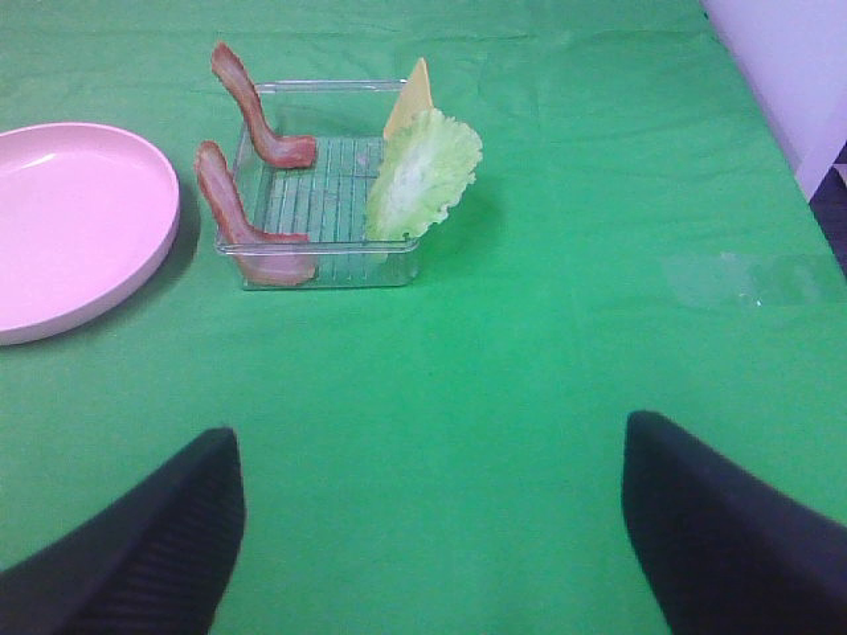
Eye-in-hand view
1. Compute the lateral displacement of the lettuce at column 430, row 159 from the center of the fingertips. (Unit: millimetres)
12 right
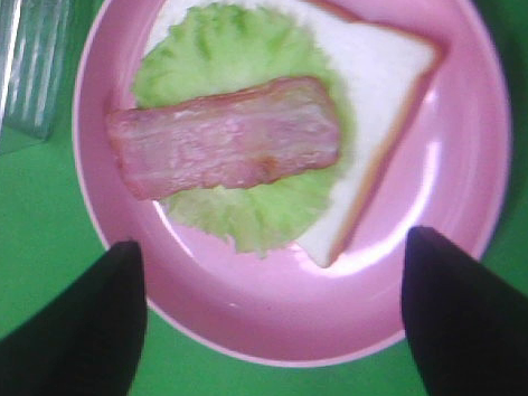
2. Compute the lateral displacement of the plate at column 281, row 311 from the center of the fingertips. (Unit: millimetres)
12 right
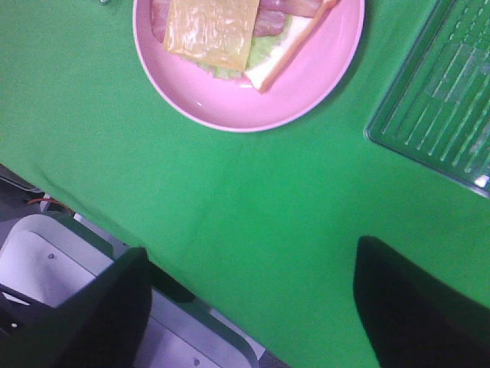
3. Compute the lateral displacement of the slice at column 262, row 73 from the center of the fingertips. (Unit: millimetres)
21 right
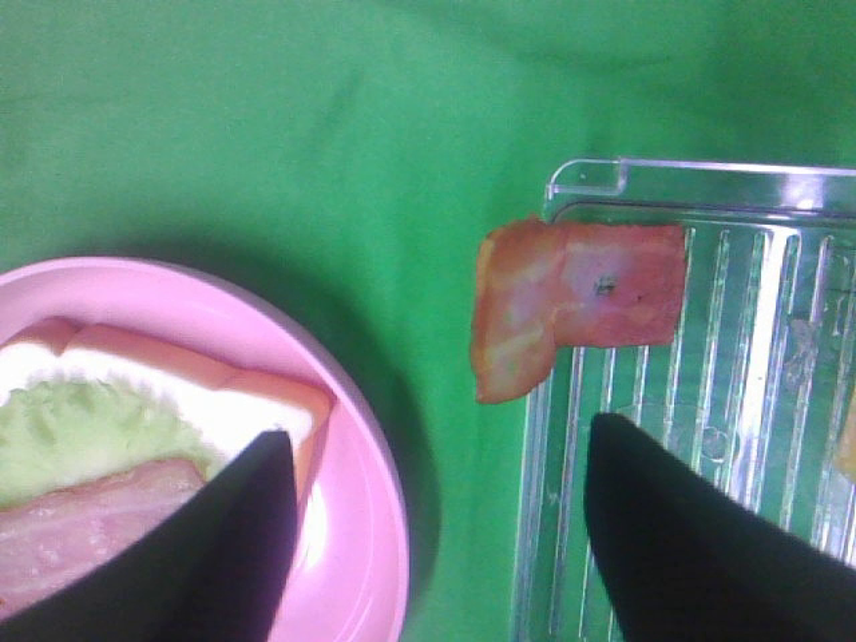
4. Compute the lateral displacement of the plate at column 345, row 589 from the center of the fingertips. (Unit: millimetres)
30 left
